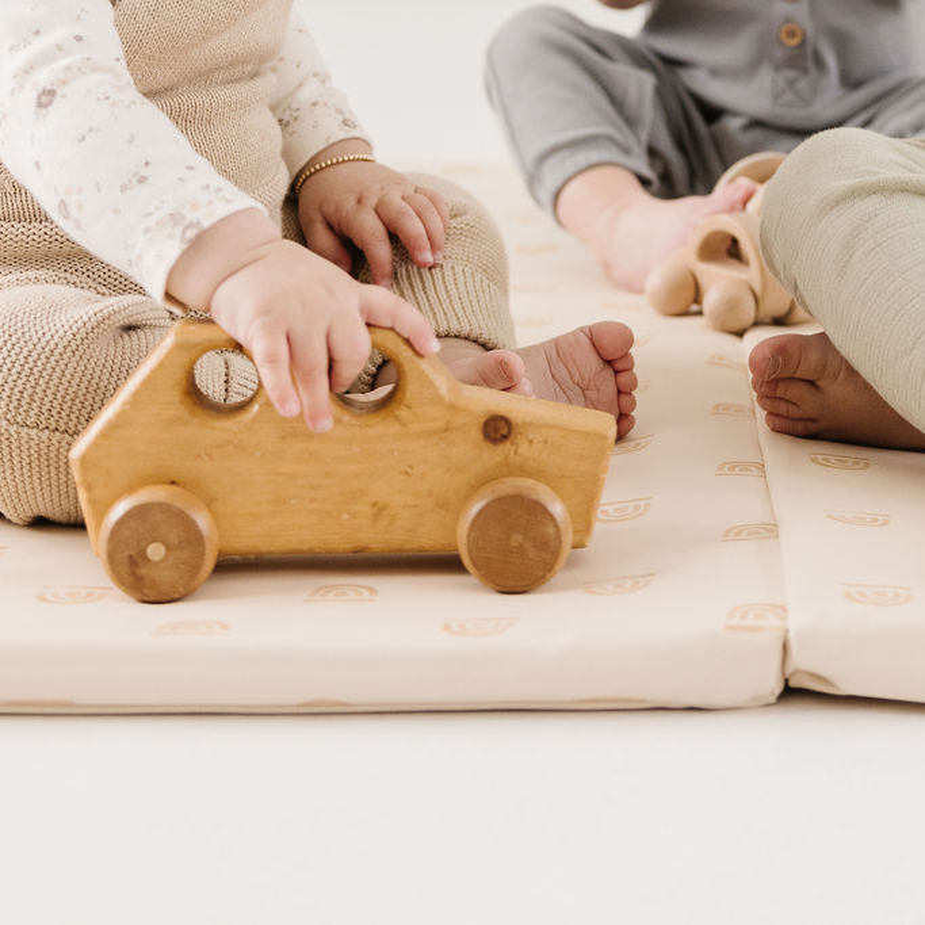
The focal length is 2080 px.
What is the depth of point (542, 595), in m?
0.859
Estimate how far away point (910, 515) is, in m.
0.907
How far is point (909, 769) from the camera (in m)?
0.790
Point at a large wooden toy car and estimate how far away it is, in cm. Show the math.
Position in the image: (335, 478)
Opposite edges: (75, 474), (603, 478)
Apparent size = sqrt((603 - 75)^2 + (478 - 474)^2) = 528 px
Physical size: about 21.8 cm
Distance = focal length * physical size / apparent size = 2080 * 21.8 / 528 = 85.9 cm
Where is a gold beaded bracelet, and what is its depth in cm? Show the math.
Position in the image: (325, 165)
Opposite edges: (293, 182), (371, 155)
Apparent size = sqrt((371 - 293)^2 + (182 - 155)^2) = 83 px
Physical size: about 4.4 cm
Distance = focal length * physical size / apparent size = 2080 * 4.4 / 83 = 110.3 cm
